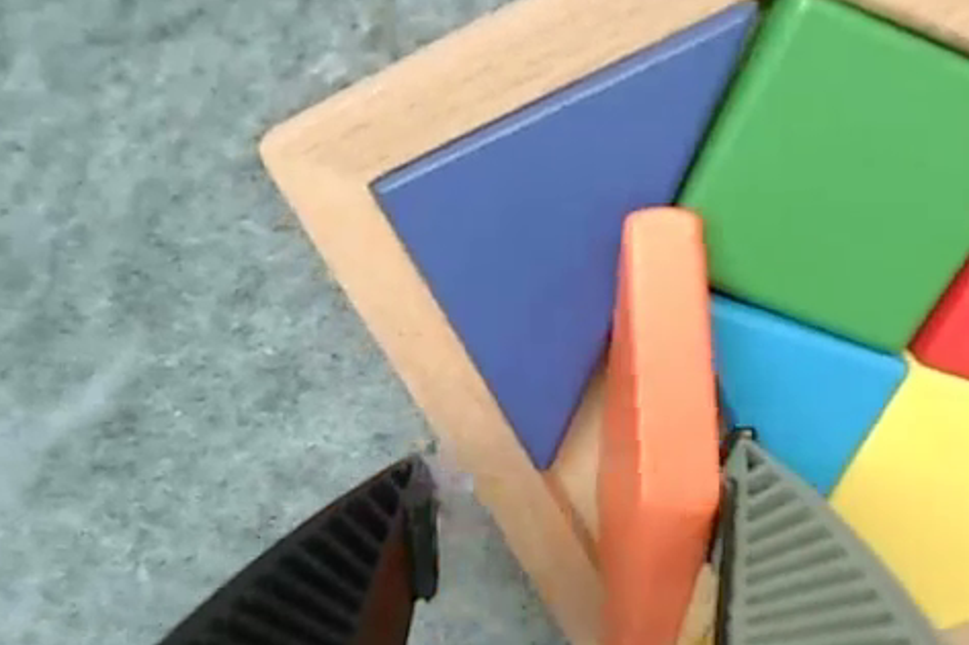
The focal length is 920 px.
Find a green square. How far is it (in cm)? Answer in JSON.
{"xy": [865, 152], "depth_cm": 10.7}
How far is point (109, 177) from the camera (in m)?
0.119
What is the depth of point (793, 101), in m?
0.105
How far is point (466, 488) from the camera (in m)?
0.143
